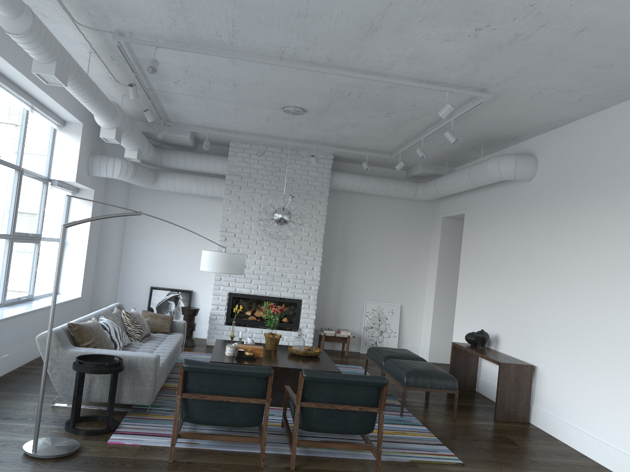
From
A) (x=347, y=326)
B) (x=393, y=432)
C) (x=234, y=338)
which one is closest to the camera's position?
(x=393, y=432)

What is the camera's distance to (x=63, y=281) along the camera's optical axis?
7914mm

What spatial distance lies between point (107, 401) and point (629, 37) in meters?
4.57

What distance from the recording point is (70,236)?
7949 millimetres

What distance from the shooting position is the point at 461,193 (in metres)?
8.49

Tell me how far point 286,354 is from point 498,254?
3056mm

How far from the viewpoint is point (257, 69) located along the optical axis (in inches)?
203

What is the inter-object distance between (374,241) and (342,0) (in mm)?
6130

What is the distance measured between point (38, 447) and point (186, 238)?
556 centimetres

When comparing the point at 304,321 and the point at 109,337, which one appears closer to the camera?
the point at 109,337

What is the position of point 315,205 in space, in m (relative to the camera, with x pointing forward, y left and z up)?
(8.75, 0.00, 0.49)

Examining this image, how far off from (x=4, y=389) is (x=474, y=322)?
18.5 feet

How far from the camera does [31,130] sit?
3154 centimetres

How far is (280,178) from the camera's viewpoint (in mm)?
8676

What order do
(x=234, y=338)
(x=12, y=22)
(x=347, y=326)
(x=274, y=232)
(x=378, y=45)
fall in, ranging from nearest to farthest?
(x=12, y=22), (x=378, y=45), (x=274, y=232), (x=234, y=338), (x=347, y=326)

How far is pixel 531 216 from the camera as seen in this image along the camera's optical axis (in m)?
6.34

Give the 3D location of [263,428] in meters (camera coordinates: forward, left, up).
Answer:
(3.88, 0.37, -1.37)

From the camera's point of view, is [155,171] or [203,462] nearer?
[203,462]

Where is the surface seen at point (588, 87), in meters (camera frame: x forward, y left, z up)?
(4.71, -2.36, 1.28)

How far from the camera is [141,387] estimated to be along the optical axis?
4515mm

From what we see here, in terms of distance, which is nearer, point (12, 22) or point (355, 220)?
point (12, 22)

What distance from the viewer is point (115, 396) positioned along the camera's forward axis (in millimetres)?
4413

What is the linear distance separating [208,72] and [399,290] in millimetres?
5444
